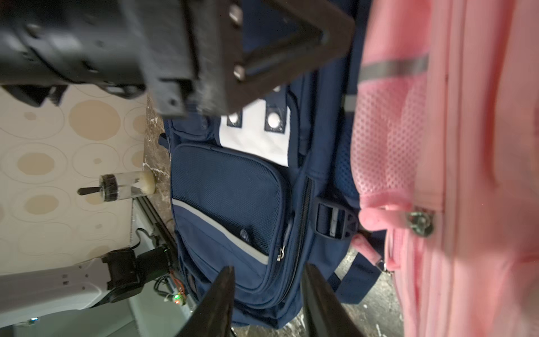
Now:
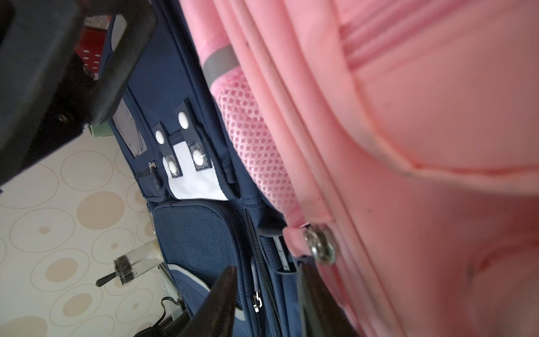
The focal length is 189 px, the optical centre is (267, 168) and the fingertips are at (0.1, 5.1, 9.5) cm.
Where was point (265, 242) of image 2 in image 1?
[323, 209]
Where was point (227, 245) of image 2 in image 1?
[269, 202]
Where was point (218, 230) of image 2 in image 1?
[264, 186]
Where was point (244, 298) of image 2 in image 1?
[273, 247]
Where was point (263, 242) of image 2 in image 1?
[321, 209]
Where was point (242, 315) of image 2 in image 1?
[266, 260]
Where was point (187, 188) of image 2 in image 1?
[241, 140]
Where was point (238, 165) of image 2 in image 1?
[319, 143]
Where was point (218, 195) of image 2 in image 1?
[278, 158]
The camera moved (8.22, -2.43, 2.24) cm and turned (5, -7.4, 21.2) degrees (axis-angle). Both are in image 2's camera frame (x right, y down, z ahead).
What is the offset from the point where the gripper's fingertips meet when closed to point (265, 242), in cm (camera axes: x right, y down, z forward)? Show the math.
In image 1: (323, 209)
Lens distortion: small
Without the rotation = (323, 209) rotated by (-5, 7.4, -21.2) degrees = (367, 199)
Parallax in x = 367 − 265 = 102 px
Pixels from centre = 367 − 267 = 100 px
Depth = (focal length × move right − pixels from centre × move ahead) ÷ parallax = (189 × 8.22 − 100 × 2.24) ÷ 102 = (1553.58 − 224) ÷ 102 = 1329.58 ÷ 102 = 13.0 cm
Right of the camera ≈ -0.1 cm
Down from the camera ≈ 4.7 cm
Offset = (right, down, depth) − fingertips = (-0.1, 4.7, 13.0) − (0.1, 5.1, 9.5) = (-0.2, -0.4, 3.5) cm
Between the fingers? no
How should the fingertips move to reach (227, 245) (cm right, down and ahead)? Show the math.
In image 1: (269, 202)
Lens distortion: small
Without the rotation = (269, 202) rotated by (-5, 7.4, -21.2) degrees = (309, 212)
Parallax in x = 309 − 227 = 82 px
Pixels from centre = 309 − 267 = 42 px
Depth = (focal length × move right − pixels from centre × move ahead) ÷ parallax = (189 × 8.22 − 42 × 2.24) ÷ 82 = (1553.58 − 94.08) ÷ 82 = 1459.5 ÷ 82 = 17.8 cm
Right of the camera ≈ -3.8 cm
Down from the camera ≈ 6.8 cm
Offset = (right, down, depth) − fingertips = (-3.8, 6.8, 17.8) − (0.1, 5.1, 9.5) = (-3.9, 1.7, 8.3) cm
Between the fingers? no
